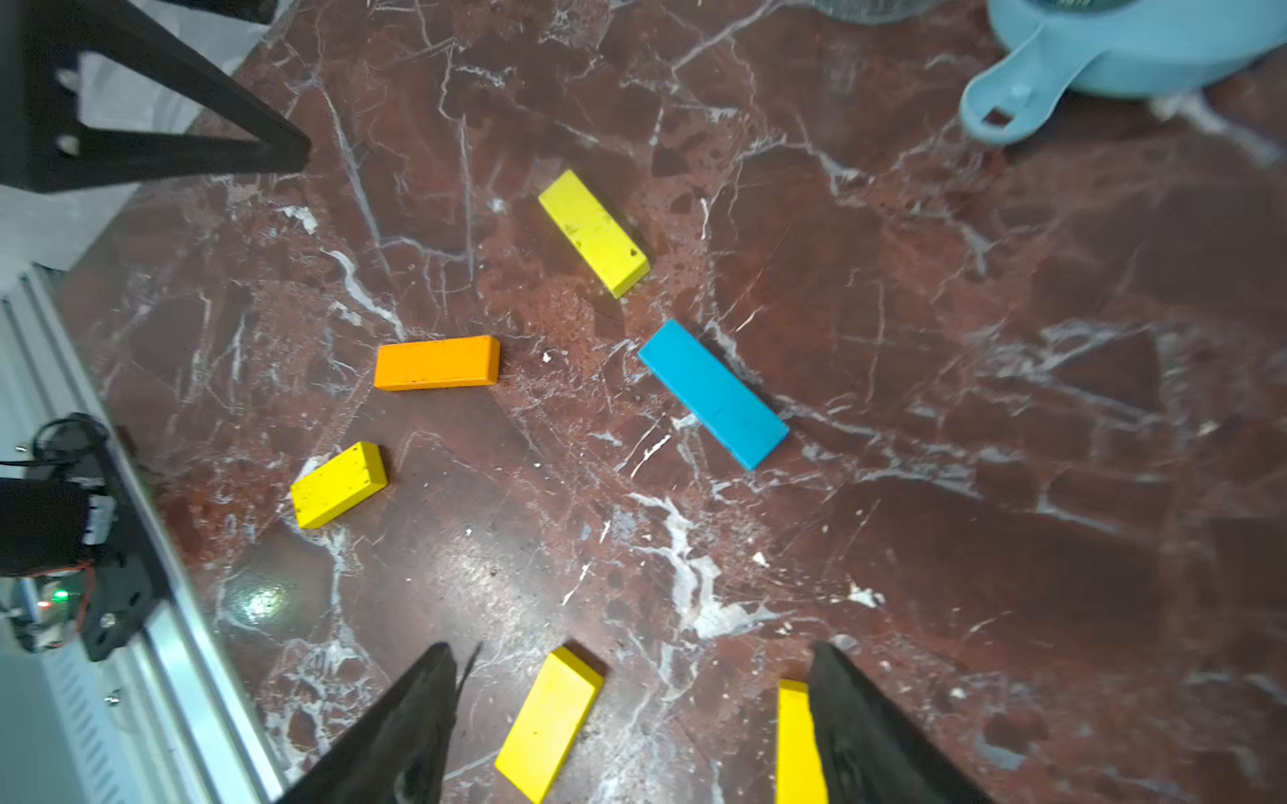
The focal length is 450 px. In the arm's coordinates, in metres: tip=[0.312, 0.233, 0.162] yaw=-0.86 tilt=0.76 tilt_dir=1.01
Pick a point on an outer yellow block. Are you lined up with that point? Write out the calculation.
Outer yellow block: at (346, 478)
Going straight down, the gripper lands at: (708, 584)
Offset right in the picture ~ -0.232 m
Offset up in the picture ~ 0.055 m
Picture right, in the arm's axes = (cos(yaw), sin(yaw)) = (cos(-0.86), sin(-0.86)) = (0.652, -0.758)
Picture up, in the arm's axes = (-sin(yaw), cos(yaw)) = (0.758, 0.652)
Move = offset right * picture right + offset up * picture up = -0.232 * (0.652, -0.758) + 0.055 * (0.758, 0.652) = (-0.110, 0.212) m
Goal = tip + move = (0.312, 0.233) + (-0.110, 0.212) = (0.202, 0.445) m
Distance to move = sqrt((-0.110)**2 + 0.212**2) = 0.239 m
Lined up (within 0.02 m)? 0.239 >= 0.02, so no
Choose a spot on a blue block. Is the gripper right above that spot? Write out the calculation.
Blue block: at (739, 420)
Going straight down, the gripper lands at: (708, 584)
Offset right in the picture ~ 0.021 m
Offset up in the picture ~ 0.080 m
Picture right, in the arm's axes = (cos(yaw), sin(yaw)) = (cos(-0.86), sin(-0.86)) = (0.652, -0.758)
Picture up, in the arm's axes = (-sin(yaw), cos(yaw)) = (0.758, 0.652)
Move = offset right * picture right + offset up * picture up = 0.021 * (0.652, -0.758) + 0.080 * (0.758, 0.652) = (0.074, 0.036) m
Goal = tip + move = (0.312, 0.233) + (0.074, 0.036) = (0.386, 0.269) m
Distance to move = sqrt(0.074**2 + 0.036**2) = 0.082 m
Lined up (within 0.02 m)? 0.082 >= 0.02, so no
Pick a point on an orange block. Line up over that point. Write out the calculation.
Orange block: at (458, 361)
Going straight down, the gripper lands at: (708, 584)
Offset right in the picture ~ -0.157 m
Offset up in the picture ~ 0.124 m
Picture right, in the arm's axes = (cos(yaw), sin(yaw)) = (cos(-0.86), sin(-0.86)) = (0.652, -0.758)
Picture up, in the arm's axes = (-sin(yaw), cos(yaw)) = (0.758, 0.652)
Move = offset right * picture right + offset up * picture up = -0.157 * (0.652, -0.758) + 0.124 * (0.758, 0.652) = (-0.008, 0.200) m
Goal = tip + move = (0.312, 0.233) + (-0.008, 0.200) = (0.304, 0.433) m
Distance to move = sqrt((-0.008)**2 + 0.200**2) = 0.200 m
Lined up before the move (within 0.02 m)? 0.200 >= 0.02, so no
